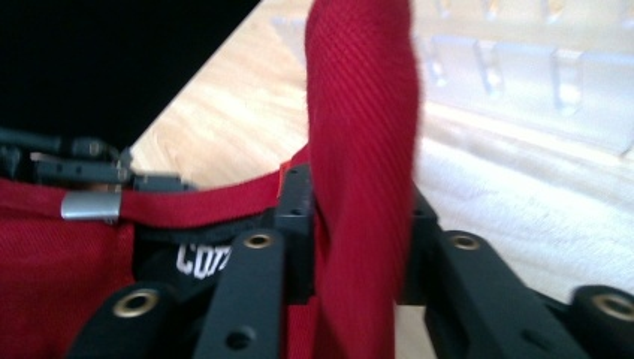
> how far away is the small silver buckle at (91, 204) from the surface at (15, 20)
64.3 cm
> Does the small silver buckle at (91, 204) lie beyond 9 cm of the camera? (yes/no)
yes
> Estimate the camera's range to the surface at (444, 210).
20.7 cm
> Who's farther from the camera here, the surface at (102, 84) or the surface at (15, 20)?
the surface at (102, 84)
> what depth is the surface at (474, 174) at
20.9 cm
> Estimate the depth separation of the surface at (458, 65) relative to the surface at (364, 319).
13.2 cm
> Depth reading at the surface at (39, 72)?
59.1 cm
